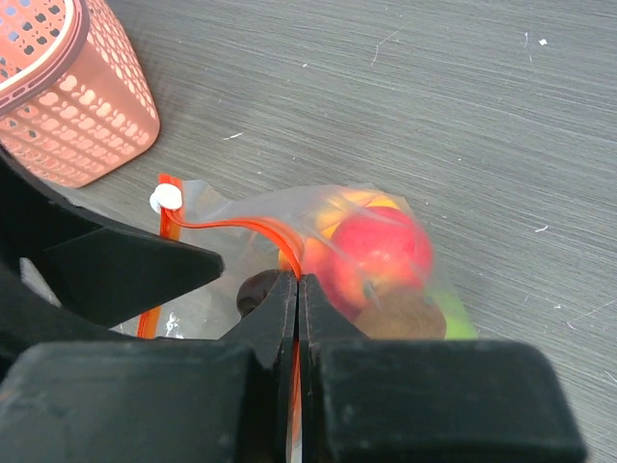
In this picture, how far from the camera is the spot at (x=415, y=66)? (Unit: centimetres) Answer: 42.8 centimetres
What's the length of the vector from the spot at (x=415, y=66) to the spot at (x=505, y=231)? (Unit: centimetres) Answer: 21.2 centimetres
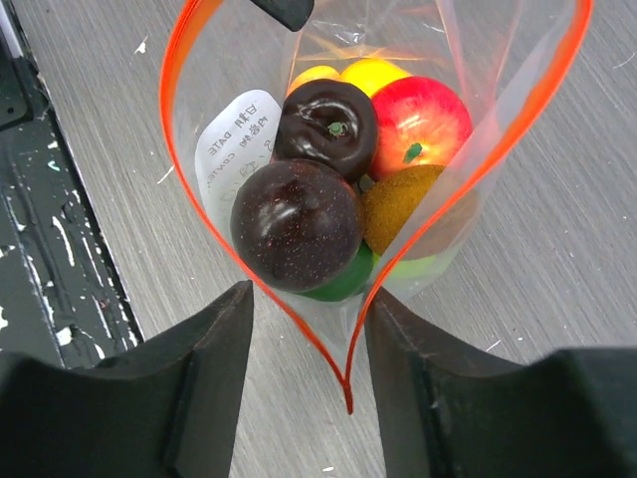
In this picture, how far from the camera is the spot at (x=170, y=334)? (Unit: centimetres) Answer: 9.5 centimetres
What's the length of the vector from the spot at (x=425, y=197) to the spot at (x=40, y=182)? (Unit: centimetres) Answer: 34.4 centimetres
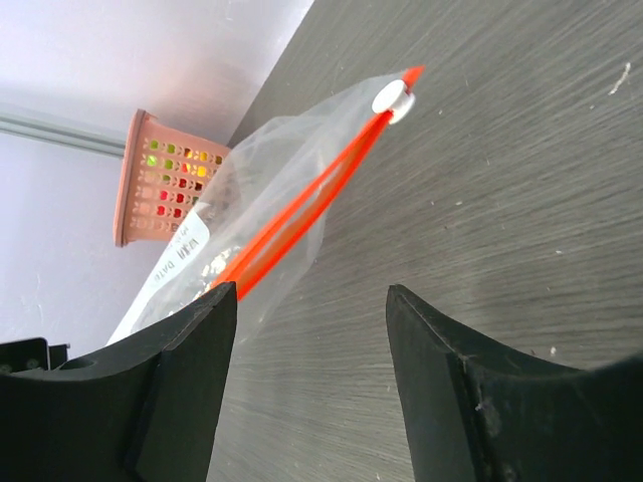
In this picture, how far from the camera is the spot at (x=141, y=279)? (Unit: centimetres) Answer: 80.9 centimetres
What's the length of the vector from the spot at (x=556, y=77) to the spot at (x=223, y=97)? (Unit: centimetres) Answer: 62.3 centimetres
